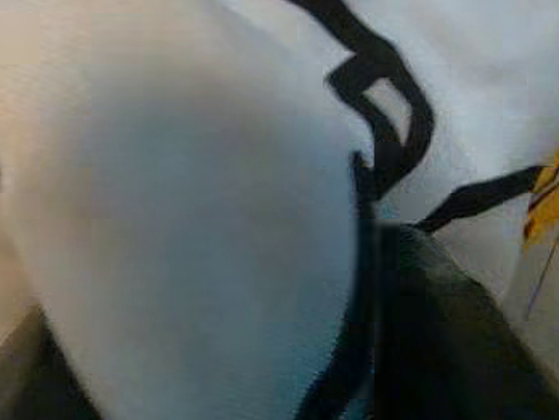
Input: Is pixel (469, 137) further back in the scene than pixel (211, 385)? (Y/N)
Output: Y
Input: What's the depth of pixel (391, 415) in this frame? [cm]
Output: approximately 7.5 cm
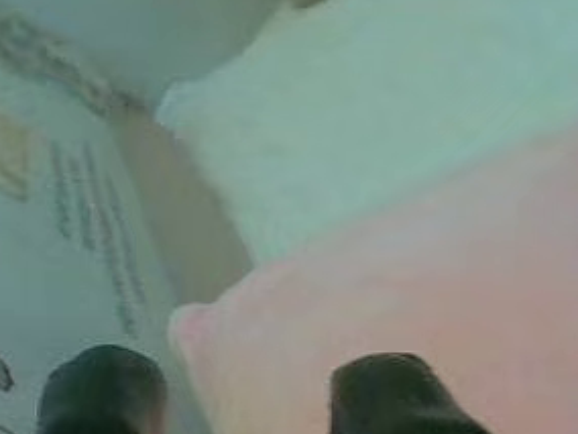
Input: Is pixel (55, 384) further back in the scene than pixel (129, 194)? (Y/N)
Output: N
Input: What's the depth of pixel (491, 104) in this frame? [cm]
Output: approximately 61.2 cm
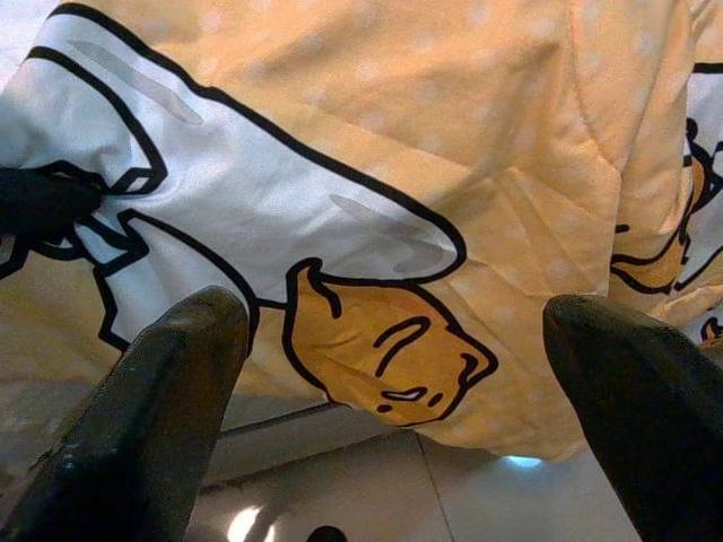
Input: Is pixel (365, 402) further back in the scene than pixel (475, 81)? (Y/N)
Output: Y
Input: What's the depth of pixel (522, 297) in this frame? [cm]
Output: approximately 26.2 cm
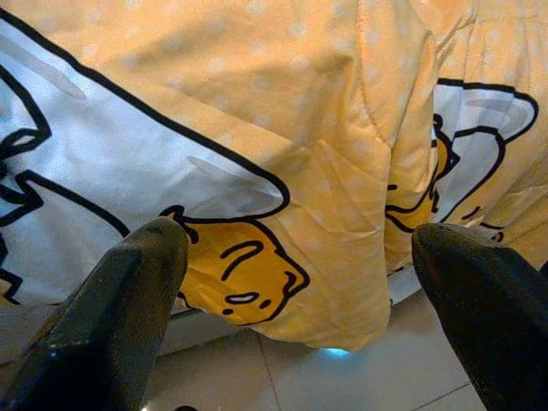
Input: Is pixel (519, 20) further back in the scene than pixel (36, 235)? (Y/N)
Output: Y
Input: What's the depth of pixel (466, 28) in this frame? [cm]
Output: approximately 32.3 cm
